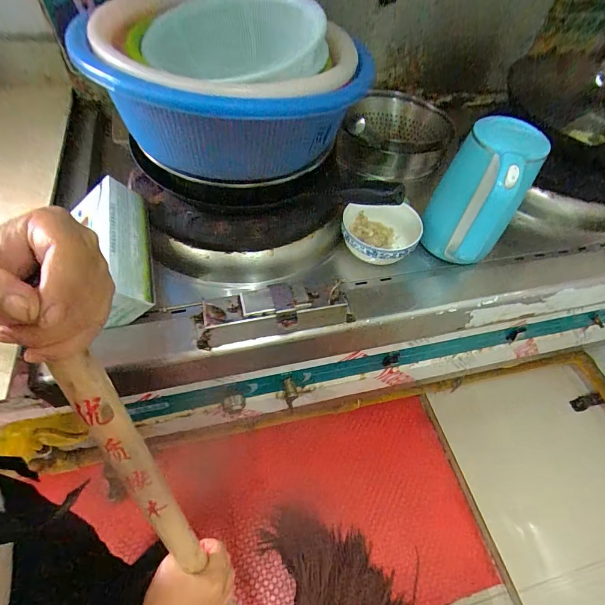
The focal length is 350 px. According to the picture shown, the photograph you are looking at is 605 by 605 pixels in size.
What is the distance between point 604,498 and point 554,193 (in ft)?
3.70

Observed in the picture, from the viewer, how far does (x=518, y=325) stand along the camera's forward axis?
0.78 m

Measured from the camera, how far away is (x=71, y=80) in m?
0.81

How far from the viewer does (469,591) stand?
101.2 cm

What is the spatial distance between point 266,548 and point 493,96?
147.8cm

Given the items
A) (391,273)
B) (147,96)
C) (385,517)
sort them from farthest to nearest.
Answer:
(385,517) → (391,273) → (147,96)

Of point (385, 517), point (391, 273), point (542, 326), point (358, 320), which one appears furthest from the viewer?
point (385, 517)

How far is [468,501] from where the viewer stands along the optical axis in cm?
117.3

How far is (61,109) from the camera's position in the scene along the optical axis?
831mm

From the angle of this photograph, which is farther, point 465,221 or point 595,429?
point 595,429

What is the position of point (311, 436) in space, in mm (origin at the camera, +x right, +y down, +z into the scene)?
(32, 461, 1222)

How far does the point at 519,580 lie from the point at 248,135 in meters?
1.62

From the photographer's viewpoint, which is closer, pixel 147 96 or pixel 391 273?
pixel 147 96

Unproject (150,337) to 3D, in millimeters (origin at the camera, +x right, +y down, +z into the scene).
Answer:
(-226, 52, 528)

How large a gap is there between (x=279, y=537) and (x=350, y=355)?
72.1 centimetres

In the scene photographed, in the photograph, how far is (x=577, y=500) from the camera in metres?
1.28

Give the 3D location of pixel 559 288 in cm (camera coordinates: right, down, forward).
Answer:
(46.6, -2.5, 64.2)

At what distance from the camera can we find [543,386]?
4.440 ft

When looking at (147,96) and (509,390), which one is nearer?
(147,96)

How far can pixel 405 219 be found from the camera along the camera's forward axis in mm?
714

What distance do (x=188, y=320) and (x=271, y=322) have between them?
13.4cm

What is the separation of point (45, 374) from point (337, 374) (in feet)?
1.71

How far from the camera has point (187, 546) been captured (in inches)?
14.59
